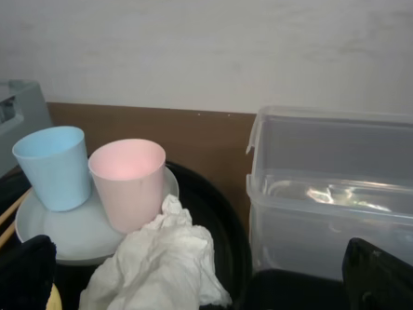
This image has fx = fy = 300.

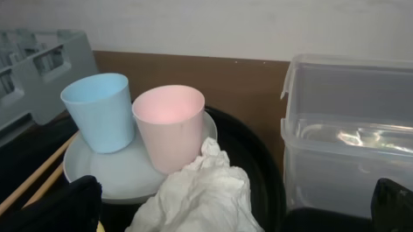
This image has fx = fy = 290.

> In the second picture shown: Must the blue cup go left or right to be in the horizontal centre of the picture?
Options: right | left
right
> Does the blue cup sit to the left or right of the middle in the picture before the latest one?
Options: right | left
left
